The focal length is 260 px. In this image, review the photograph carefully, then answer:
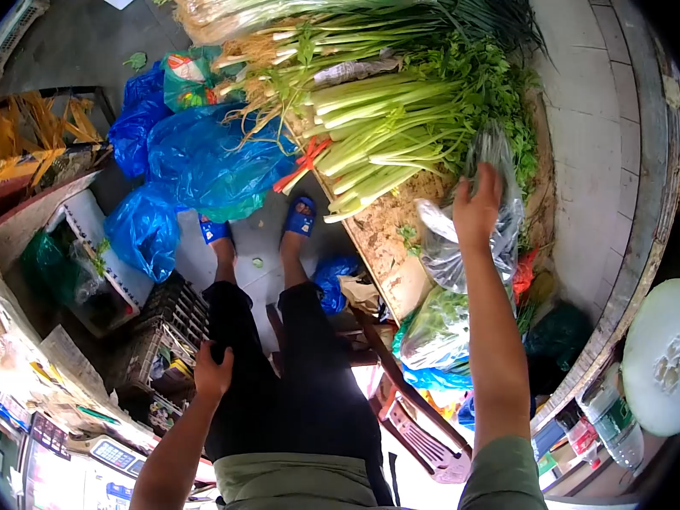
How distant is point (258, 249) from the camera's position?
3.561ft

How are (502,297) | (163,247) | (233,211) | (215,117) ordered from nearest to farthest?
(502,297) < (215,117) < (233,211) < (163,247)

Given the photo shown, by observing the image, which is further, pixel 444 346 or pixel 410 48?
pixel 444 346

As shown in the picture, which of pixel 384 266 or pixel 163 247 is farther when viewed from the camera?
pixel 163 247

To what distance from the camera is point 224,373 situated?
0.478m

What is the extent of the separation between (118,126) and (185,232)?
1.737 ft

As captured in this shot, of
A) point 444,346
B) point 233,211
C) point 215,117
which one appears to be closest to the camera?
point 215,117

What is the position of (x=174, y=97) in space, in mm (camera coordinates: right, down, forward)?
(-462, -454, 532)

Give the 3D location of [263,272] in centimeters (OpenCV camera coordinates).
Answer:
(-34.5, 8.0, 114.4)

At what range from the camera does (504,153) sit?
0.459 meters

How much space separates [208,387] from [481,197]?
2.087 feet

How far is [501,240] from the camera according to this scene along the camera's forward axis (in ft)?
1.569

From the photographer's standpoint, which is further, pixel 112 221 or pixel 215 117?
pixel 112 221

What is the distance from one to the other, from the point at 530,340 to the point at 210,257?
145.4 centimetres

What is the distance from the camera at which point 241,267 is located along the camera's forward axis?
110.2 cm

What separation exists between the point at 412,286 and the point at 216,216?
0.658 meters

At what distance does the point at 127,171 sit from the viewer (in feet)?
2.144

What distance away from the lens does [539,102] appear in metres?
0.540

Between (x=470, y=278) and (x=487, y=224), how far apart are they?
10.1 cm

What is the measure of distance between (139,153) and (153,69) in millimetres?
336

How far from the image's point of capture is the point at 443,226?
19.02 inches

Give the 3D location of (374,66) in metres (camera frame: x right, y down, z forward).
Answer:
(0.067, -0.337, 0.378)

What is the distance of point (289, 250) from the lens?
3.277ft
